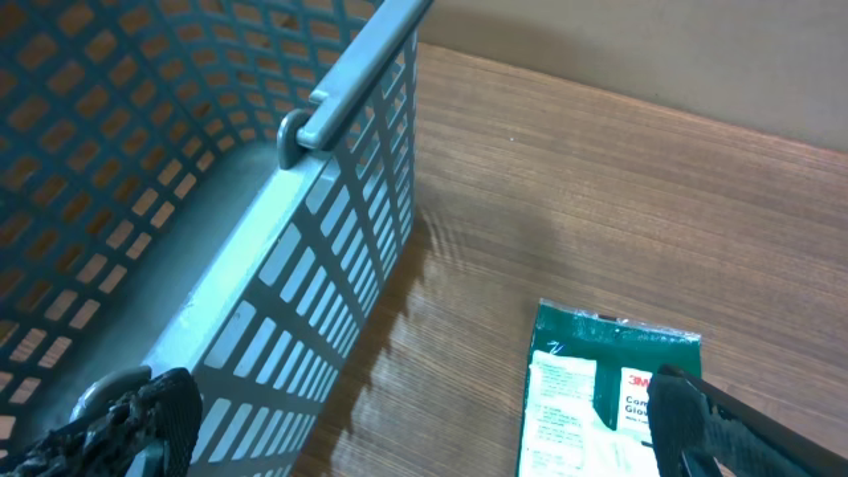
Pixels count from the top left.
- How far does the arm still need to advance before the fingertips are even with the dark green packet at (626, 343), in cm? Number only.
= 22.3
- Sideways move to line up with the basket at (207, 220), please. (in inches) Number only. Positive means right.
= -8.9
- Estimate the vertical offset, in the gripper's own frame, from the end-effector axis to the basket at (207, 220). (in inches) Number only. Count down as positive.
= 4.1
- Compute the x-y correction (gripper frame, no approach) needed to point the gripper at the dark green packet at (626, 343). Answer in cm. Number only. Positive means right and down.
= [17.4, 17.2]
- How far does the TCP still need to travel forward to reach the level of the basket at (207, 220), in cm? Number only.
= 33.5
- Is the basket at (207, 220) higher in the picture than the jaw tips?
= yes
